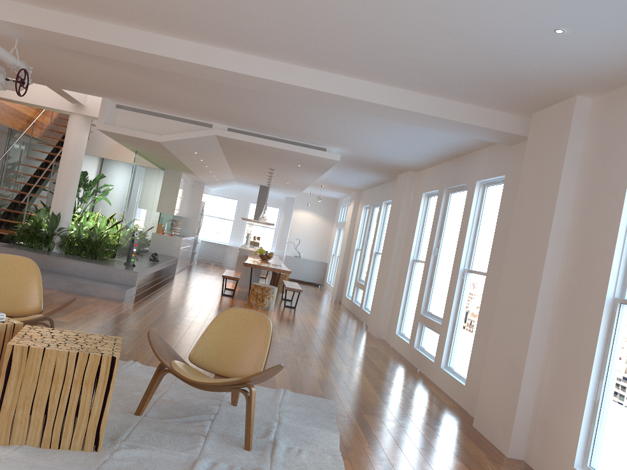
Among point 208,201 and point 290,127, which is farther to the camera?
point 208,201

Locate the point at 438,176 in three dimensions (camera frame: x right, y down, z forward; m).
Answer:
(1.72, -0.81, 7.79)

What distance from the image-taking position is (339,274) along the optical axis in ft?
45.0

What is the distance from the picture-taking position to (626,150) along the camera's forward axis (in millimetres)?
3782

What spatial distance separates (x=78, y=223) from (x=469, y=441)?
7770 mm

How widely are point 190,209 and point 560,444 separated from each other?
1250cm

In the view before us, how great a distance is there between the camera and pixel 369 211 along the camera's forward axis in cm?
1219

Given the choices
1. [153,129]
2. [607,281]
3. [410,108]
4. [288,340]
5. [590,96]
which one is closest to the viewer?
[607,281]

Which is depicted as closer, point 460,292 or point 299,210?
point 460,292

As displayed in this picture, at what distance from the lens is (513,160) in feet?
18.0

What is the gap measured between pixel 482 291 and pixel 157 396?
341cm

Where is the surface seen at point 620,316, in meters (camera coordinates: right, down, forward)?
(1.97, 0.52, 3.63)

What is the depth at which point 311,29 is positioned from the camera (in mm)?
4015

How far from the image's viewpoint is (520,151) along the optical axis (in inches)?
211

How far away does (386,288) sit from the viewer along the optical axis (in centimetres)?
899

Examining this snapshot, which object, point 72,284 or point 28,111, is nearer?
point 72,284

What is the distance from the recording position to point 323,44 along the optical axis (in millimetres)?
4279

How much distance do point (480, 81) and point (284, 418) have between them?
117 inches

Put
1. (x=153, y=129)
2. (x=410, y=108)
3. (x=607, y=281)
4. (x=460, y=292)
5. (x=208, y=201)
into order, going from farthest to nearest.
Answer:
(x=208, y=201) → (x=153, y=129) → (x=460, y=292) → (x=410, y=108) → (x=607, y=281)

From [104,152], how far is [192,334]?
7.98 meters

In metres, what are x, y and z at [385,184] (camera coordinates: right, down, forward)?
(1.42, -1.00, 11.17)

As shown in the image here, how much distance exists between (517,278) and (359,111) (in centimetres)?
211

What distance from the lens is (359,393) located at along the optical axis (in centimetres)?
532
